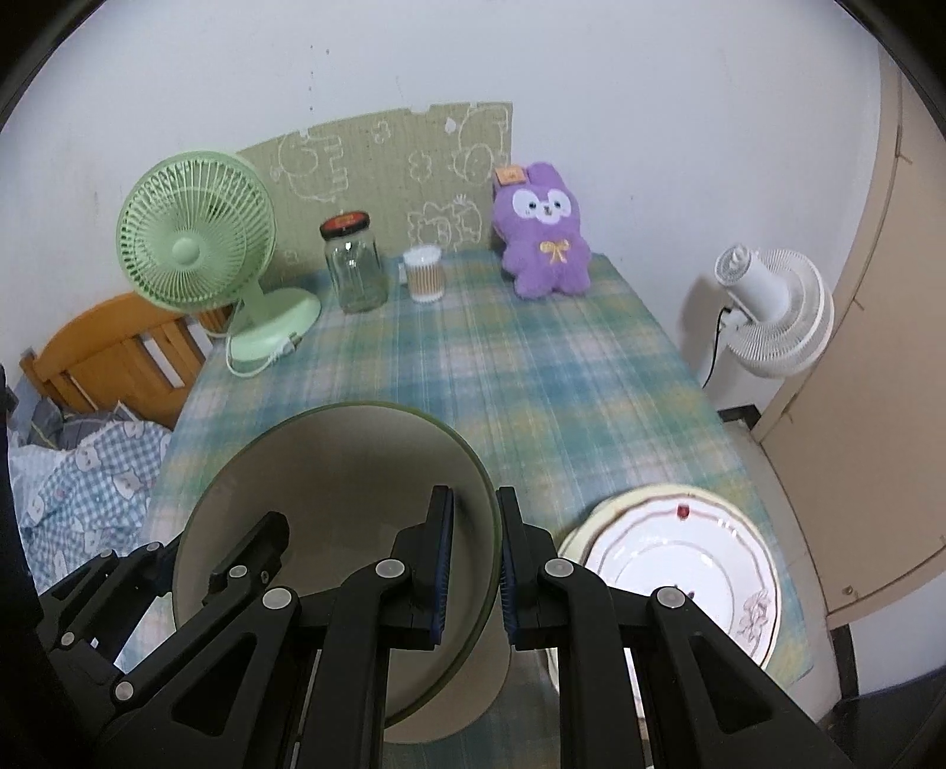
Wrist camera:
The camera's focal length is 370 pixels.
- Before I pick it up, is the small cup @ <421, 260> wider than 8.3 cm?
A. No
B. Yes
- A. No
